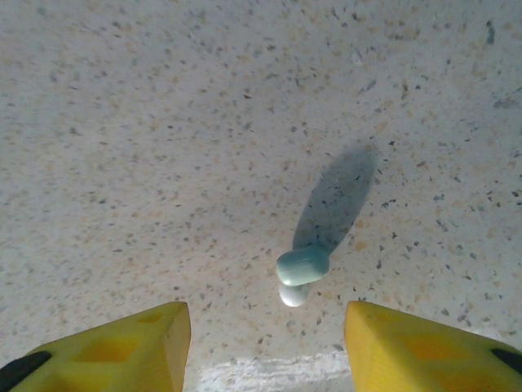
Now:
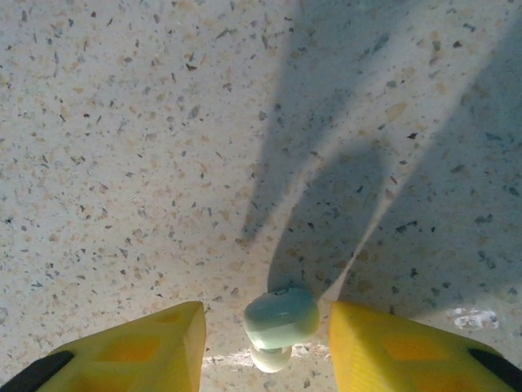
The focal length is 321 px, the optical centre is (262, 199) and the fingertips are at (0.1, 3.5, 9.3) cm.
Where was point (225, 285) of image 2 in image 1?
[262, 247]
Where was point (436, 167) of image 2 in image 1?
[407, 163]
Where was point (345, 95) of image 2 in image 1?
[348, 116]
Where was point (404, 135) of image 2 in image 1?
[386, 143]
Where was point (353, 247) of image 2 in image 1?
[353, 218]
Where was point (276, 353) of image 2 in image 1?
[298, 290]
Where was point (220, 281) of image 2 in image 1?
[259, 244]
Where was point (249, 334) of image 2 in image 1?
[280, 276]
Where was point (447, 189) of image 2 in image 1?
[414, 177]
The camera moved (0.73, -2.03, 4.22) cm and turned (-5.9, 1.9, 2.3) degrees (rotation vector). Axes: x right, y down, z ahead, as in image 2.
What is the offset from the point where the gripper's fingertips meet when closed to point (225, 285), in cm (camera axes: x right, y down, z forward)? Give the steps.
In image 1: (262, 247)
Lens distortion: small
Corrected for the turn = (262, 247) rotated by (5.9, -1.9, -2.3) degrees = (253, 214)
Parallax in y = 214 - 285 = -71 px
Pixels from centre = 214 - 199 = 15 px
Depth = (focal length · move down - pixels from centre · move ahead) / parallax = (321 · (-2.03) - 15 · 4.22) / (-71) = (-651.63 - 63.3) / (-71) = -714.93 / (-71) = 10.1 cm
Right of the camera = (x - centre x) · depth / focal length = (225 - 262) · 10.1 / 321 = -1.2 cm
Down from the camera = (y - centre y) · depth / focal length = (285 - 199) · 10.1 / 321 = 2.7 cm
From the fingertips = (right, down, depth) - fingertips = (-1.2, 2.7, 10.1) - (0.1, 3.5, 9.3) = (-1.3, -0.8, 0.8) cm
If I closed now, would that point be between the fingertips? maybe
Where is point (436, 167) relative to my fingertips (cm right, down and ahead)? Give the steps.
In image 1: (407, 163)
Lens distortion: small
Corrected for the turn = (407, 163) rotated by (5.9, -1.9, -2.3) degrees = (395, 124)
Parallax in y = 124 - 167 = -43 px
Pixels from centre = 124 - 199 = -75 px
Depth = (focal length · move down - pixels from centre · move ahead) / parallax = (321 · (-2.03) - (-75) · 4.22) / (-43) = (-651.63 - (-316.5)) / (-43) = -335.13 / (-43) = 7.8 cm
Right of the camera = (x - centre x) · depth / focal length = (436 - 262) · 7.8 / 321 = 4.2 cm
Down from the camera = (y - centre y) · depth / focal length = (167 - 199) · 7.8 / 321 = -0.8 cm
From the fingertips = (right, down, depth) - fingertips = (4.2, -0.8, 7.8) - (0.1, 3.5, 9.3) = (4.1, -4.3, -1.5) cm
If I closed now, would that point be between the fingertips? no
